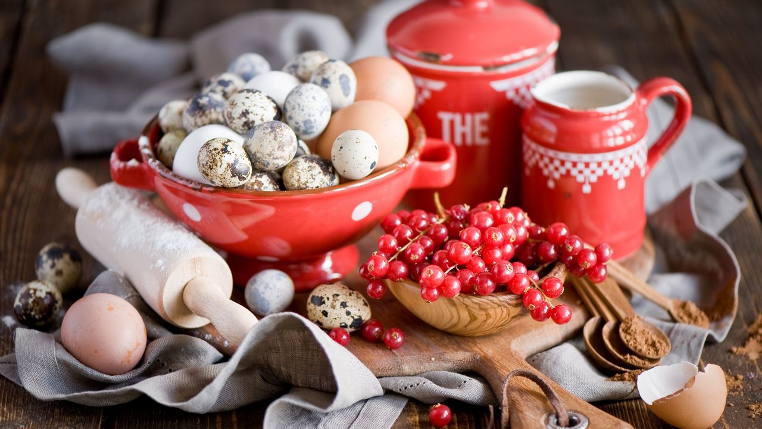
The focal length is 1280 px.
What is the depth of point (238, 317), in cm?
71.9
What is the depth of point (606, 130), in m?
0.788
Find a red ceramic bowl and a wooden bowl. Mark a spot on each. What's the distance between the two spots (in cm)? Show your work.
Red ceramic bowl: at (287, 213), depth ≈ 74.6 cm
Wooden bowl: at (467, 308), depth ≈ 71.6 cm
Gap in the image plane ≈ 11.5 cm
Depth gap = 74.6 − 71.6 = 3.0 cm
Straight-line distance = √(gap in the image plane² + depth gap²) = √(11.5² + 3.0²) = 11.9 cm
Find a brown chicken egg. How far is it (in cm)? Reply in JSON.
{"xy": [371, 124], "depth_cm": 76.3}
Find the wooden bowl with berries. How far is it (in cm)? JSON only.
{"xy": [478, 266], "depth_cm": 71.1}
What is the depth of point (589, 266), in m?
0.732
